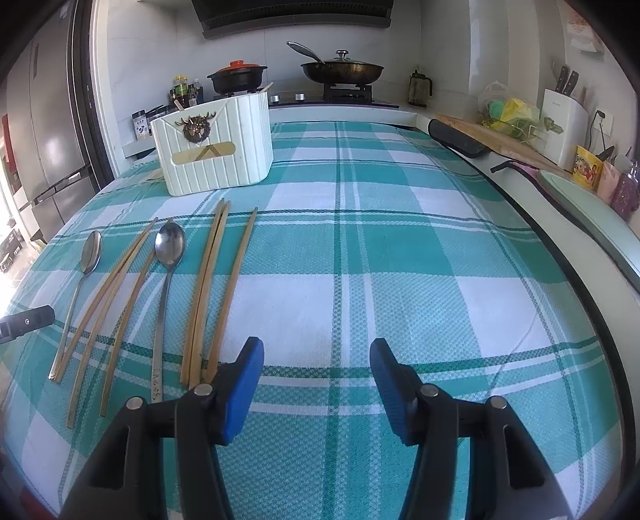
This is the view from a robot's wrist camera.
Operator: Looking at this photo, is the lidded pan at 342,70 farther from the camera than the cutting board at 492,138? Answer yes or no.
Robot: yes
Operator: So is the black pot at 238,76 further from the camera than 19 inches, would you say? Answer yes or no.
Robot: yes
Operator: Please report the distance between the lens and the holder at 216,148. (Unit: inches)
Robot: 10.6 inches
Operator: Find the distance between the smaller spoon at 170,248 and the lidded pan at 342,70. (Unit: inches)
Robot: 33.2 inches
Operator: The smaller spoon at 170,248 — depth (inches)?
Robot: 7.9 inches
